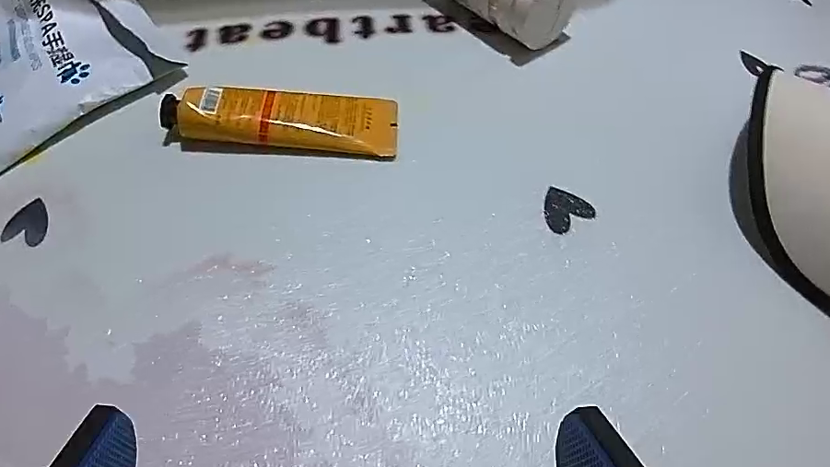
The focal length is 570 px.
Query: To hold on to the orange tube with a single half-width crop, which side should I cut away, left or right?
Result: right
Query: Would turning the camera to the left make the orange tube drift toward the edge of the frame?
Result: no
